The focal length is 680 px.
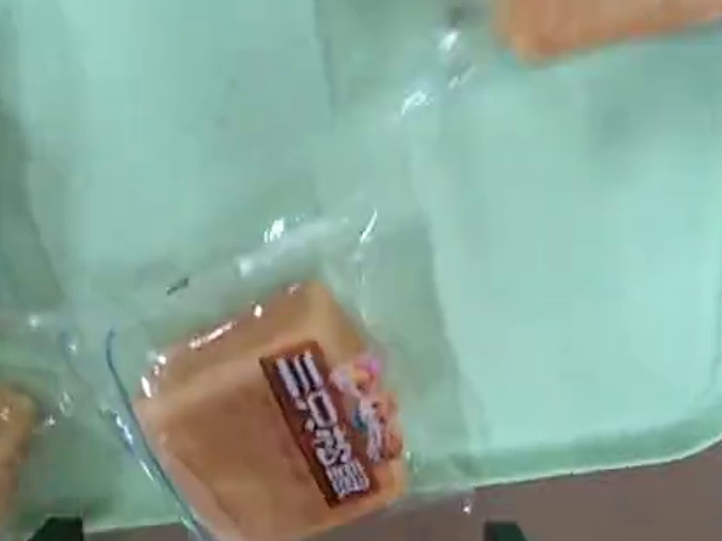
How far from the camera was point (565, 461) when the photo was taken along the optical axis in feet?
0.91

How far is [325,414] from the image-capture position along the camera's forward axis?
210 mm

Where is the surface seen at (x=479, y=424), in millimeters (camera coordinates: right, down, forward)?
(47, 61, 269)

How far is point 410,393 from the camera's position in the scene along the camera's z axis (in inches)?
10.32

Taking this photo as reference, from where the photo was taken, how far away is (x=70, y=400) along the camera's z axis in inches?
10.26

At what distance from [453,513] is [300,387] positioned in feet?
0.40

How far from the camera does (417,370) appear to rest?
0.26m

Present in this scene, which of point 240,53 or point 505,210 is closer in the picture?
point 240,53

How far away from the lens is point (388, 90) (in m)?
0.21

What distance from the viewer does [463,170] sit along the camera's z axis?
0.23 m

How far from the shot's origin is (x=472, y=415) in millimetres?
267

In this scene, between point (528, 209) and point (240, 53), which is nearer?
point (240, 53)

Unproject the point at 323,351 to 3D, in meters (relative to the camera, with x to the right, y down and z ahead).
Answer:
(-0.012, 0.025, 0.204)

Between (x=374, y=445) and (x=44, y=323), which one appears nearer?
(x=374, y=445)

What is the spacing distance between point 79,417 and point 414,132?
171mm

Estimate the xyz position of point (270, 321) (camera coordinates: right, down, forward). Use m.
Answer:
(-0.029, 0.016, 0.214)

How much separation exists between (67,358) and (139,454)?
0.05 metres

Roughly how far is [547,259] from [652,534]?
0.15 m

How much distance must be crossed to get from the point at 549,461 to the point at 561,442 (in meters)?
0.01

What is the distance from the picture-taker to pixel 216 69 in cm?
21.0

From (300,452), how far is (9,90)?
14.8 centimetres
